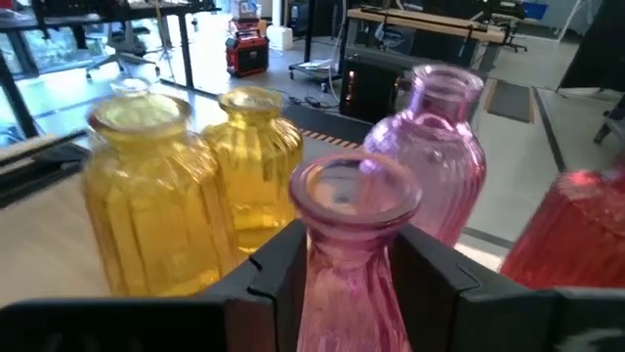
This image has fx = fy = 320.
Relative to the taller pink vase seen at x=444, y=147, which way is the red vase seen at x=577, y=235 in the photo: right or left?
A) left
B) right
B
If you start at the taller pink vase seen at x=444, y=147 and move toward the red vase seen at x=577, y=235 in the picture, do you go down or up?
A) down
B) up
A
